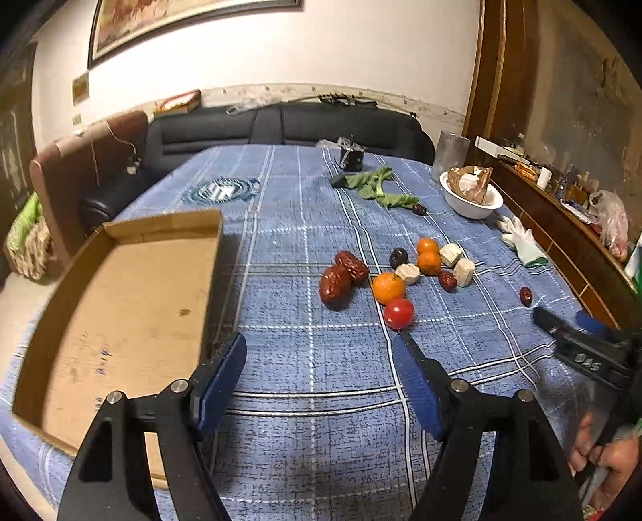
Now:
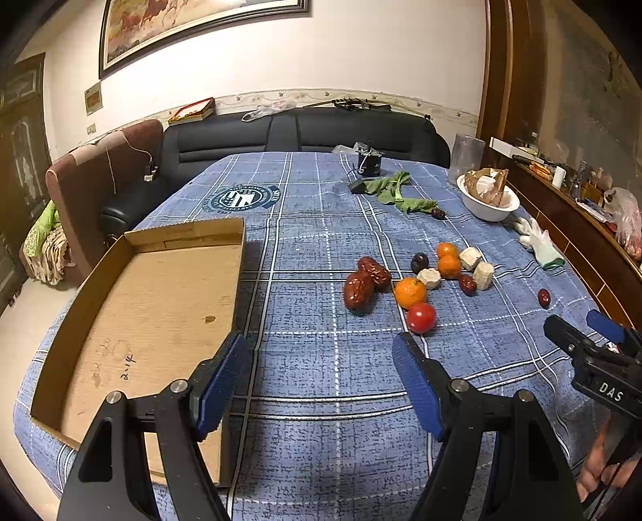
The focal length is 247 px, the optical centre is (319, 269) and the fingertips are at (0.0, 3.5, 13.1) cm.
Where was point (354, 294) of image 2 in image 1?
[330, 289]
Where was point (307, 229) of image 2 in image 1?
[286, 223]
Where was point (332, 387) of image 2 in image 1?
[307, 383]
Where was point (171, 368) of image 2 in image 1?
[146, 362]
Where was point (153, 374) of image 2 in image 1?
[129, 368]
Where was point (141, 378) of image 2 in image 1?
[117, 372]
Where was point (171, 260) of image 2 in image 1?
[149, 252]
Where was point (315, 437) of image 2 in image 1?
[290, 434]
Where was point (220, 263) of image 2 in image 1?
[197, 256]
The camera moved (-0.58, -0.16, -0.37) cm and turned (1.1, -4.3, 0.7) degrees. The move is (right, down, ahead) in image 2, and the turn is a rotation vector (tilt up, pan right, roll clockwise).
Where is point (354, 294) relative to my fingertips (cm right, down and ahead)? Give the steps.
Same point in image 1: (330, 289)
Lens distortion: small
Without the rotation = (330, 289) rotated by (-1.1, 4.3, -0.7) degrees = (349, 294)
Shift in x = 349 − 354 = -5 px, too small to triangulate
Estimated depth ≈ 23.4 cm
Right of the camera = (x − centre x) × depth / focal length = (354 − 319) × 23.4 / 247 = 3.3 cm
Down from the camera = (y − centre y) × depth / focal length = (294 − 269) × 23.4 / 247 = 2.4 cm
Offset = (right, down, depth) − fingertips = (3.3, 2.4, 23.4) − (0.0, 3.5, 13.1) = (3.3, -1.1, 10.3) cm
Between the fingers? no
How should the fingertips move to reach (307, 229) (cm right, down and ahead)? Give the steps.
Same point in image 1: (286, 223)
Lens distortion: small
Without the rotation = (286, 223) rotated by (-1.1, 4.3, -0.7) degrees = (304, 228)
Shift in x = 304 − 307 = -3 px, too small to triangulate
Estimated depth ≈ 34.6 cm
Right of the camera = (x − centre x) × depth / focal length = (307 − 319) × 34.6 / 247 = -1.7 cm
Down from the camera = (y − centre y) × depth / focal length = (229 − 269) × 34.6 / 247 = -5.6 cm
Offset = (right, down, depth) − fingertips = (-1.7, -5.6, 34.6) − (0.0, 3.5, 13.1) = (-1.7, -9.1, 21.5) cm
Between the fingers? no
